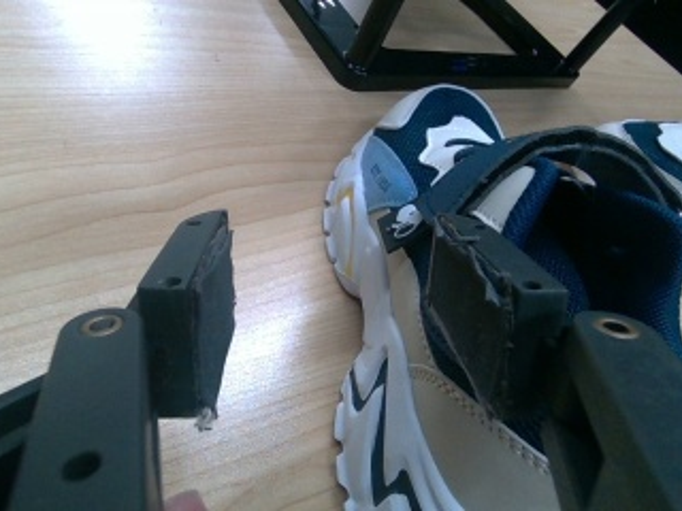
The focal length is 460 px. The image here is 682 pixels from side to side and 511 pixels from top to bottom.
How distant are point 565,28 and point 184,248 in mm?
592

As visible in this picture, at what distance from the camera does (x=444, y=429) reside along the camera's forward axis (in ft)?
0.360

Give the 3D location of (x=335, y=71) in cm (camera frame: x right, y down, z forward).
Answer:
(-0.4, -11.4, 28.7)

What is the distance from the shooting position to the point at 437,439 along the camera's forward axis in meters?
0.119

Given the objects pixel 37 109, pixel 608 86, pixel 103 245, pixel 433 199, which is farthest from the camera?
pixel 608 86

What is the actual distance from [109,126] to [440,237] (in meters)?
0.162

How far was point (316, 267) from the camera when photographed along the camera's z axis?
198 mm

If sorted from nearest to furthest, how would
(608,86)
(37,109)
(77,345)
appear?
1. (77,345)
2. (37,109)
3. (608,86)

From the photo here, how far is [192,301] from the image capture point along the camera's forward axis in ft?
0.249

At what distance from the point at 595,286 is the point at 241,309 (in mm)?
122

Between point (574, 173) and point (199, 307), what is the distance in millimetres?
132

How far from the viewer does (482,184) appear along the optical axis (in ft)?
0.411

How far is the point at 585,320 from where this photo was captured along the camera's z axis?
0.242 feet

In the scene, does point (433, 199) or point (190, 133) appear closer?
point (433, 199)

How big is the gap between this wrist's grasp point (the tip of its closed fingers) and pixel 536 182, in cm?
5.6

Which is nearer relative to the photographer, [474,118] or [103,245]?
[103,245]

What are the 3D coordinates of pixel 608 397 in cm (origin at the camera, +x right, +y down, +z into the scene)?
(3.3, 1.7, 5.9)

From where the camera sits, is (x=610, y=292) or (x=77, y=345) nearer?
(x=77, y=345)

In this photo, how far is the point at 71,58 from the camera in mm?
208

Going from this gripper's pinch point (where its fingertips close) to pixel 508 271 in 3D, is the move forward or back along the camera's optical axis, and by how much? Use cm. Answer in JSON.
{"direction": "back", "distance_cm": 2.6}

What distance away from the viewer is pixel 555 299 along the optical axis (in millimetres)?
76

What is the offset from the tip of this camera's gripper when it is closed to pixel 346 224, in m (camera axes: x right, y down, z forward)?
(0.006, -0.008, 0.089)

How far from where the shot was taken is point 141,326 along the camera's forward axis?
2.79 inches

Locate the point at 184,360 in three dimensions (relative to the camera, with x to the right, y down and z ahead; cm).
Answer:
(-2.7, 1.8, 7.8)

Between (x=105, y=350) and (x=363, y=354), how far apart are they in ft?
0.367

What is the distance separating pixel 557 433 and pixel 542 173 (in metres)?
0.069

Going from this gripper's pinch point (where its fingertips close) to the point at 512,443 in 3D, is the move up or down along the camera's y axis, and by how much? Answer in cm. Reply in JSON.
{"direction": "down", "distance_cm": 4.2}
